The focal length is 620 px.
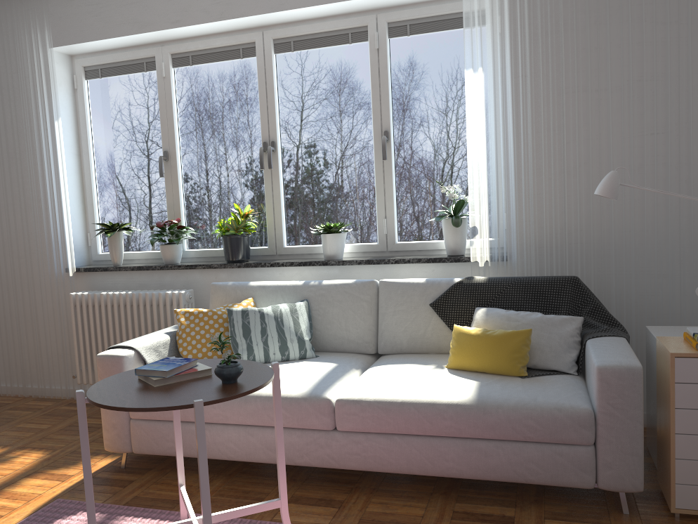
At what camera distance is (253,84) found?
4.14m

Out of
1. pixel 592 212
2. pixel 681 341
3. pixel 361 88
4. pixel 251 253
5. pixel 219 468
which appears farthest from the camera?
pixel 251 253

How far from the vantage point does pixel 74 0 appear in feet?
13.7

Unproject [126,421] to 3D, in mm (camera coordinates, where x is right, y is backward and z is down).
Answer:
(-1075, -3000, 773)

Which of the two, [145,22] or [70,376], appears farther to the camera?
[70,376]

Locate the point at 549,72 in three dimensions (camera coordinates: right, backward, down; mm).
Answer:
(1049, -3274, -990)

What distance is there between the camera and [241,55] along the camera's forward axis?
13.5 feet

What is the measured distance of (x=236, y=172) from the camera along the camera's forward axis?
13.9 feet

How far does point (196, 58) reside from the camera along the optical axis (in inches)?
167

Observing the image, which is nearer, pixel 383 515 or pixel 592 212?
pixel 383 515

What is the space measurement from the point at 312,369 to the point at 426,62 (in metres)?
2.00

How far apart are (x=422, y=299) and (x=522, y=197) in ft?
2.56

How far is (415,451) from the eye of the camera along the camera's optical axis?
257cm

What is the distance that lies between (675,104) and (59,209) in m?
3.82

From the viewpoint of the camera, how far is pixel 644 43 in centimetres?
316

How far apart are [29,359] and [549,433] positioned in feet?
12.2

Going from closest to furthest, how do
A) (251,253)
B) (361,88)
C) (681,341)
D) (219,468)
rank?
(681,341) < (219,468) < (361,88) < (251,253)

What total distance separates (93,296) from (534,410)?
9.78 ft

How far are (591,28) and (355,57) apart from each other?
55.0 inches

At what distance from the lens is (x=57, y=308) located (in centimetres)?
437

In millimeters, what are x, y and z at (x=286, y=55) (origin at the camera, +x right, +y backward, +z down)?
(-402, -4052, -1335)

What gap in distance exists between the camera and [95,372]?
414cm
